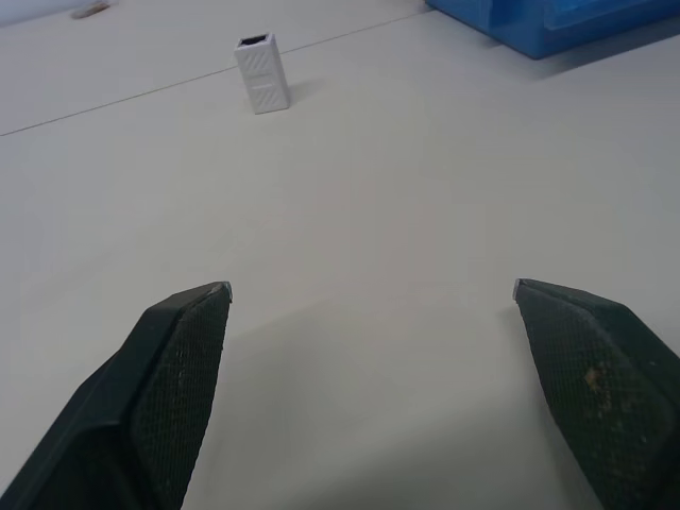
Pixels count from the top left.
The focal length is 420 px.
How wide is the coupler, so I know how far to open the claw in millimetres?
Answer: 22 millimetres
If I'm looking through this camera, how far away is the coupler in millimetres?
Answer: 213 millimetres
